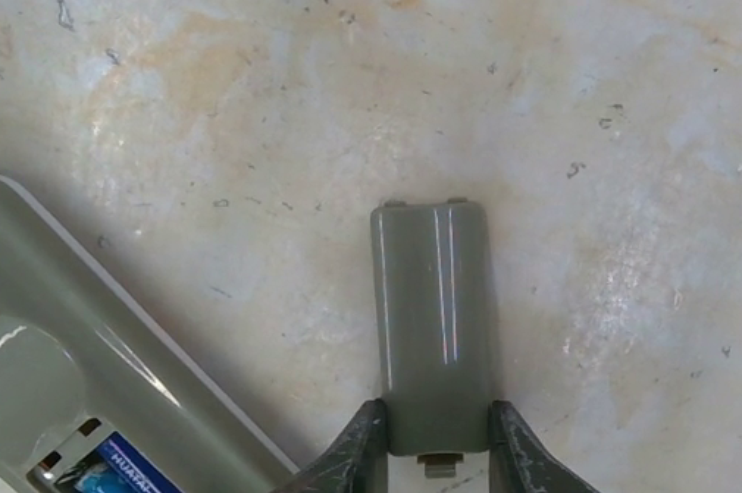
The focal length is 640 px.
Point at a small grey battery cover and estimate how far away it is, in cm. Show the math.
Location: (434, 316)
Edge pixels: (428, 204), (446, 475)
Size in pixels = √((446 − 428)² + (475 − 204)²) = 272 px
Physical size ≈ 6.1 cm
Distance from the camera = focal length × physical size ÷ size in pixels = 640 × 6.1 ÷ 272 = 14.4 cm
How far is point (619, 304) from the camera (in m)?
0.143
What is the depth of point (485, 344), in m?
0.142
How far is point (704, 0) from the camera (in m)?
0.125
